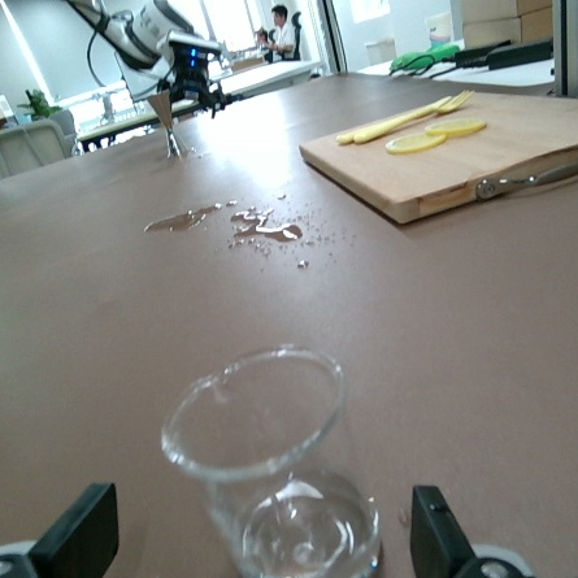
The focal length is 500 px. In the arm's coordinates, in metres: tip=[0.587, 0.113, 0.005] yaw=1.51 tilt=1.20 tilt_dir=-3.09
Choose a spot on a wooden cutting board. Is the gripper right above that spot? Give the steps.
Wooden cutting board: at (534, 135)
Going straight down, the gripper lands at: (275, 511)
Error right in the image ≈ 0.214 m
Error up in the image ≈ 0.317 m
Image right, in the arm's axes = (cos(yaw), sin(yaw)) = (cos(1.51), sin(1.51)) = (0.061, 0.998)
Image up, in the arm's axes = (-sin(yaw), cos(yaw)) = (-0.998, 0.061)
Move = error right · image right + error up · image up = 0.214 · (0.061, 0.998) + 0.317 · (-0.998, 0.061) = (-0.303, 0.233) m
Goal = tip + move = (0.587, 0.113) + (-0.303, 0.233) = (0.284, 0.346) m
Distance to move = √((-0.303)² + 0.233²) = 0.382 m
Lined up (within 0.02 m)? 0.382 ≥ 0.02, so no
